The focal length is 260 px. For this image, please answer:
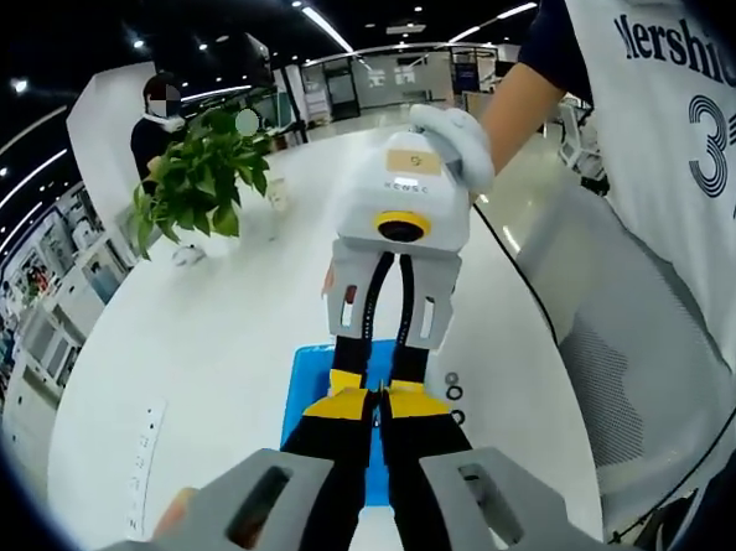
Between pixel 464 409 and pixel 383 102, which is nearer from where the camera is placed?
pixel 464 409

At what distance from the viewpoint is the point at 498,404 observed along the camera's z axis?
0.762ft

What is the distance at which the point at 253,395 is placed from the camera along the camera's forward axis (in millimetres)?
296

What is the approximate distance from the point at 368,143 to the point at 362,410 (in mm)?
1281

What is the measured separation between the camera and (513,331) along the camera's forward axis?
0.29 m

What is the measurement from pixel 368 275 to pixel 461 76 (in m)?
6.16

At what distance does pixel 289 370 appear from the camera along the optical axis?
1.048 feet

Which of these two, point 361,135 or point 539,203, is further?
point 539,203

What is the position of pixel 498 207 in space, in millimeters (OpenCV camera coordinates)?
(1090, -568, 1938)

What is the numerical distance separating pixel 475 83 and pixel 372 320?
6.23 meters

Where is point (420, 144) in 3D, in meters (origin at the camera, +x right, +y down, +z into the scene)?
(0.026, -0.066, 0.118)

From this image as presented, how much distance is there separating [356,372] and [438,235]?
0.10m

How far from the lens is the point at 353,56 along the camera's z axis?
4.24 meters

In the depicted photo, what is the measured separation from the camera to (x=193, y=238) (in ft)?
1.86

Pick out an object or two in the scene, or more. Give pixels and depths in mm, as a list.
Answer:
- potted plant [202, 185]: 389 mm

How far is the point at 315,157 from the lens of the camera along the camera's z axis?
114.0 centimetres

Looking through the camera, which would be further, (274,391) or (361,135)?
(361,135)

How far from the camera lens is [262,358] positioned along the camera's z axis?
34.2cm
